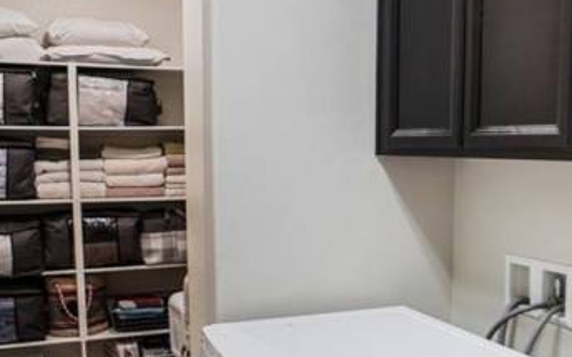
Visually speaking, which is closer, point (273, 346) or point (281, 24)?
point (273, 346)

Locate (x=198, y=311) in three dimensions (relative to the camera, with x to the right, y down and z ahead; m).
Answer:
(-0.29, 0.45, 2.17)

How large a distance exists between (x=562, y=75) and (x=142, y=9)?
3.32 metres

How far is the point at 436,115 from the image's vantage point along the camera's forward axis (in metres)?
1.71

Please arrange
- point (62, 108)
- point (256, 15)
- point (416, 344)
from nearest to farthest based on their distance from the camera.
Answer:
point (416, 344) < point (256, 15) < point (62, 108)

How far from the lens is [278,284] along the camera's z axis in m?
1.94

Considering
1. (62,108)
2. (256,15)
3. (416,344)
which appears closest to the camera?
(416,344)

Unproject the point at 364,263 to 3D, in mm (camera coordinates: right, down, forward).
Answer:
(256, 274, 2035)

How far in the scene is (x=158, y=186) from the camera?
3.82 meters

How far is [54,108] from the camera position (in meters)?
3.63

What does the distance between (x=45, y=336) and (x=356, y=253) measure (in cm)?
232

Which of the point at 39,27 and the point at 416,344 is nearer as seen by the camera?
the point at 416,344

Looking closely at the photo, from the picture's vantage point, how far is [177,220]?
3839 millimetres

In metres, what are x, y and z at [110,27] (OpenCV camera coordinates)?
(-0.93, -0.80, 3.68)

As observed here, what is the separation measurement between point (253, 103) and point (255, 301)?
1.90 feet

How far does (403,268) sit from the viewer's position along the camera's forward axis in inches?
81.8

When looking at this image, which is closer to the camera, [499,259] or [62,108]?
[499,259]

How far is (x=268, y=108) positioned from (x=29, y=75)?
6.92 ft

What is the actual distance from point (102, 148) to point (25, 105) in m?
0.51

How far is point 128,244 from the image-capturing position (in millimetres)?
3737

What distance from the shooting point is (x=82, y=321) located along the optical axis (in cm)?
366

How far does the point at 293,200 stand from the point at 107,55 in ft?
6.84

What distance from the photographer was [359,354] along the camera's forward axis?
153 cm
